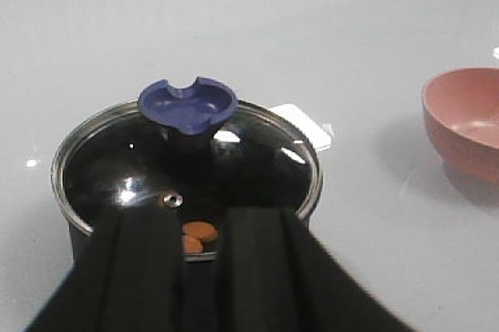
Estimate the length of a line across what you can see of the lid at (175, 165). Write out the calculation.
Real size ~ 16.9 cm
Edge pixels: (52, 170), (316, 160)
Size in the image = sqrt((316 - 52)**2 + (170 - 160)**2) = 264 px
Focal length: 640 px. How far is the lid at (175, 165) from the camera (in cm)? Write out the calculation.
Distance = focal length * real size / size in the image = 640 * 16.9 / 264 = 41.0 cm
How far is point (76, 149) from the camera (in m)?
0.427
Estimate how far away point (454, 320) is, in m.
0.410
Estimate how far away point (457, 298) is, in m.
0.425
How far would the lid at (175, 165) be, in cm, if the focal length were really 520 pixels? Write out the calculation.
Distance = focal length * real size / size in the image = 520 * 16.9 / 264 = 33.3 cm
